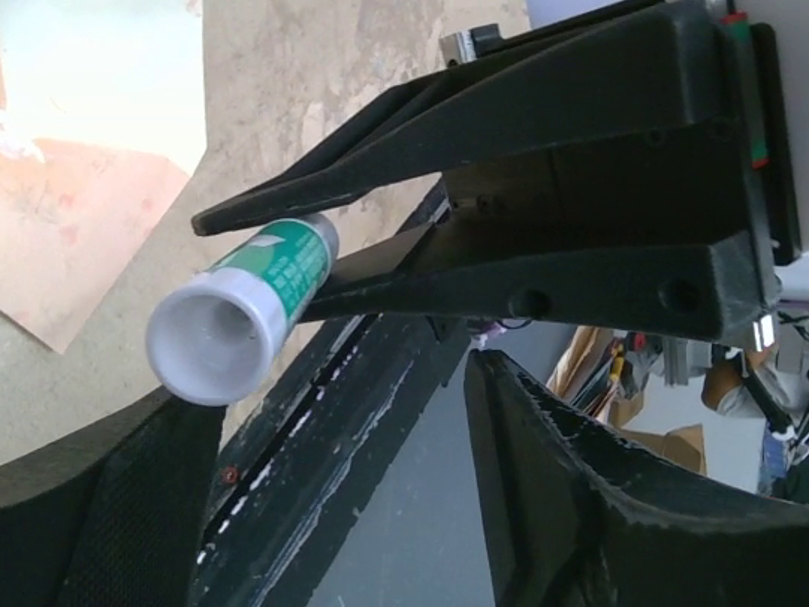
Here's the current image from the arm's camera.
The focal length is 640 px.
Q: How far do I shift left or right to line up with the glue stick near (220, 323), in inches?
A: left by 0.8
